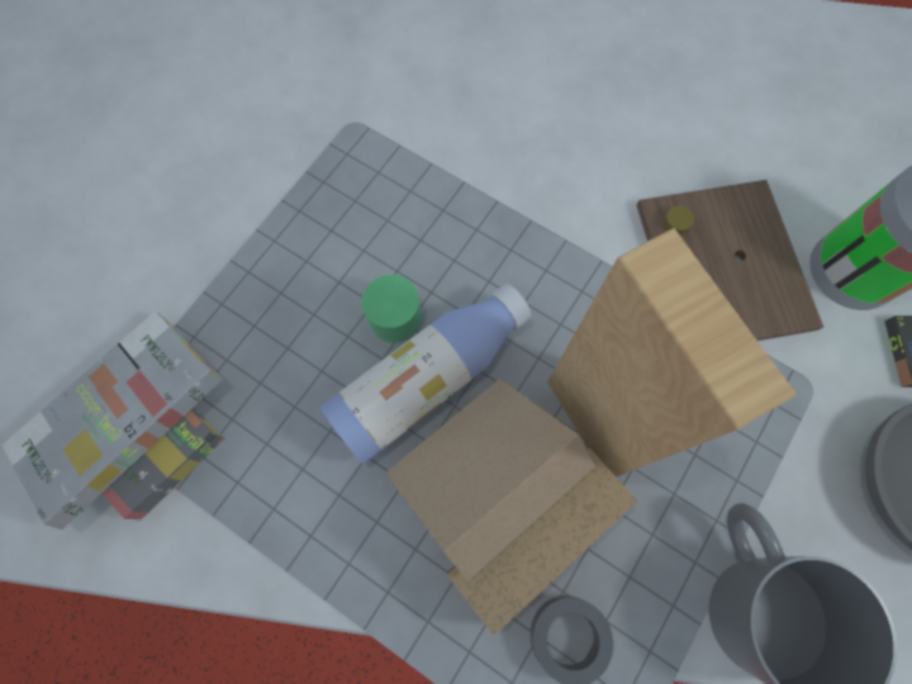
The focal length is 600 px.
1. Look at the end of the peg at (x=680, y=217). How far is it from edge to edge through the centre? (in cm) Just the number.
2.0
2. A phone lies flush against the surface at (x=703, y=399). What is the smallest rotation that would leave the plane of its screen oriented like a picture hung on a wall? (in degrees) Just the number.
0
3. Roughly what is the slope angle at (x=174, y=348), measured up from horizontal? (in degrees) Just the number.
18
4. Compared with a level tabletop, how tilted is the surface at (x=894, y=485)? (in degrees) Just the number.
0
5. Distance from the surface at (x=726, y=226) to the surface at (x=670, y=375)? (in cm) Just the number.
26.6
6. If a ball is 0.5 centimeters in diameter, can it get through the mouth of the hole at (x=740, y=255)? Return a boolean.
true
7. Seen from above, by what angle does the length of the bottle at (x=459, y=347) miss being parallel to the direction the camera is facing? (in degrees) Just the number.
52
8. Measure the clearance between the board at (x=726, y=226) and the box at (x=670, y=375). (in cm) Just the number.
7.0
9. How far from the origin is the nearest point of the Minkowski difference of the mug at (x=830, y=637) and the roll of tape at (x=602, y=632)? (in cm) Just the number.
6.6
